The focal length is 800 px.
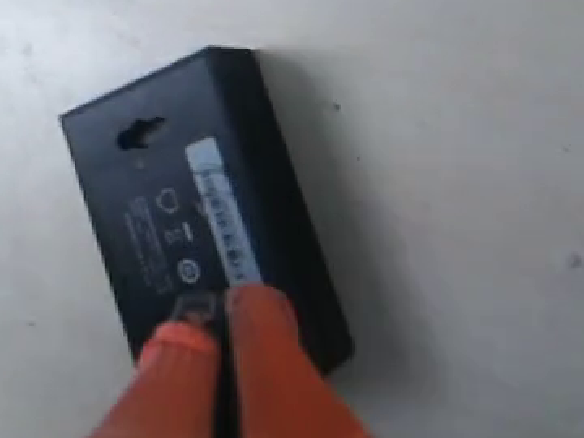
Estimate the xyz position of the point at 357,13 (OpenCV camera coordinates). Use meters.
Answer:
(0.016, -0.051, 0.196)

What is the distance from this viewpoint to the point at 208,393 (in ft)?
0.29

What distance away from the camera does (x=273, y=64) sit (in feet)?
0.68

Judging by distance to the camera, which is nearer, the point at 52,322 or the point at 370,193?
the point at 370,193

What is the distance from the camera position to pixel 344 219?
207 millimetres

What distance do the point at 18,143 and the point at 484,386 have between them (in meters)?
0.16

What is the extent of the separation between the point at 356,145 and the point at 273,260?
0.04 m

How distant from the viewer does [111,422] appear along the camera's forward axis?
0.270ft

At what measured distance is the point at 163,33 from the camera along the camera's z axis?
22.2 centimetres

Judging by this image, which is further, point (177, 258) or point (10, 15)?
point (10, 15)

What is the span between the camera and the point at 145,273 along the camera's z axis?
20.8 centimetres

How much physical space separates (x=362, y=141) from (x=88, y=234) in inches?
3.77

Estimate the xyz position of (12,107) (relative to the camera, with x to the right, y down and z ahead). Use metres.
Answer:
(-0.091, -0.036, 0.252)

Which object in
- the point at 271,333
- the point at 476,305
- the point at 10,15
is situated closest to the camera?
the point at 271,333

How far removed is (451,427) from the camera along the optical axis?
20.7cm

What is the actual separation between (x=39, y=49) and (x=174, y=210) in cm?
8.2

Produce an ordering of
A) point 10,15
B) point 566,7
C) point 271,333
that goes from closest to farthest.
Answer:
point 271,333 < point 566,7 < point 10,15

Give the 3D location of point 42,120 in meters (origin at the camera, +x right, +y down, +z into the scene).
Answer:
(-0.079, -0.031, 0.247)

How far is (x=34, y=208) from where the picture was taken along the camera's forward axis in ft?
0.84

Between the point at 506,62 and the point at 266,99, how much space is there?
6.0cm

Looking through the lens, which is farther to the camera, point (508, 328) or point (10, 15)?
point (10, 15)

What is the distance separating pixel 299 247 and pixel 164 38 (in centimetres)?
7.3

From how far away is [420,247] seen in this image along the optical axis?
0.656ft
